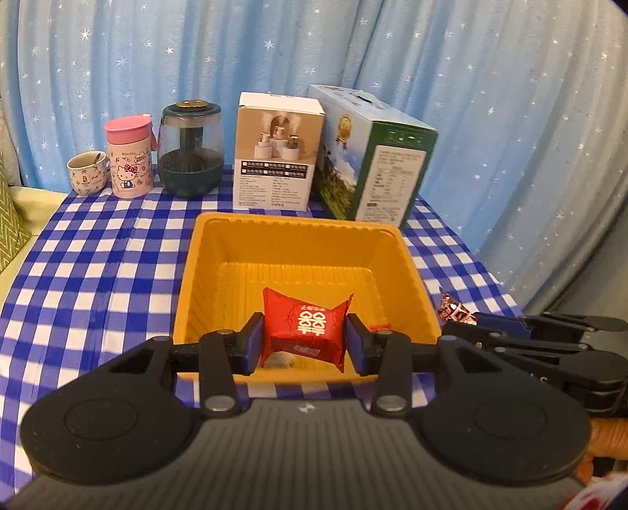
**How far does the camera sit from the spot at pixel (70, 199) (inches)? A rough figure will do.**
About 17 inches.

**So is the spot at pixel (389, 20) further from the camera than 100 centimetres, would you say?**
no

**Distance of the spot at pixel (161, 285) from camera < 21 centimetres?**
no

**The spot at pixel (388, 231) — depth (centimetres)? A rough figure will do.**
I'd say 39 centimetres.

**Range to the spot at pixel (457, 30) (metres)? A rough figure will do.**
Somewhere near 0.50 metres.

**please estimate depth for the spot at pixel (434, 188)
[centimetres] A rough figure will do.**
Looks like 81 centimetres.

